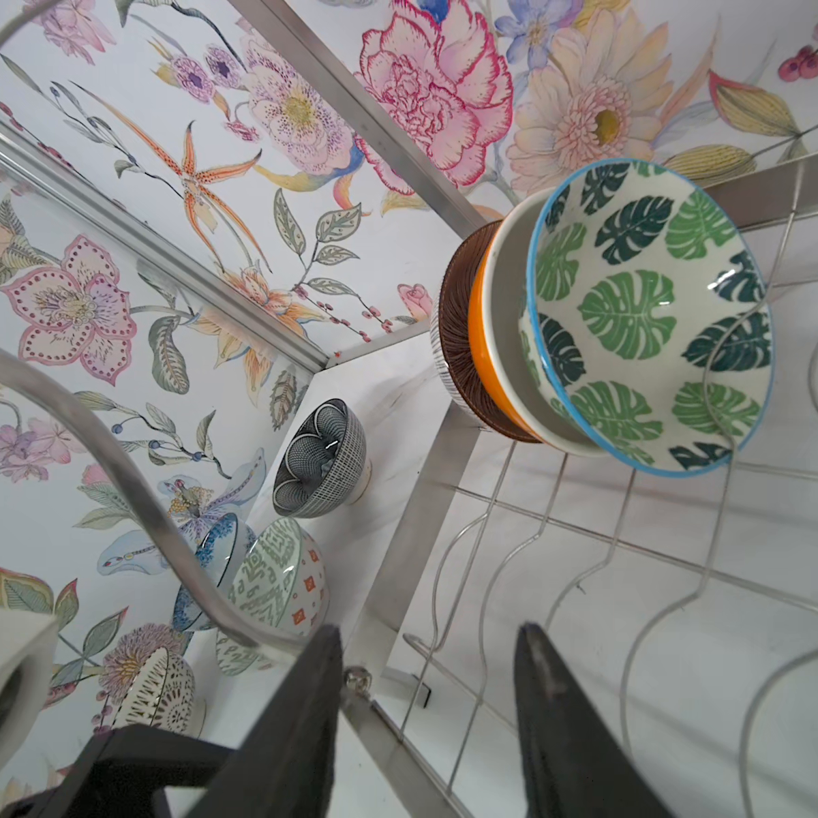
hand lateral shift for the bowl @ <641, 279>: Right by 111 millimetres.
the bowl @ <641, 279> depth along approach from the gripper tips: 161 millimetres.
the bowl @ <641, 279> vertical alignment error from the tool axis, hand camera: Up by 31 millimetres.
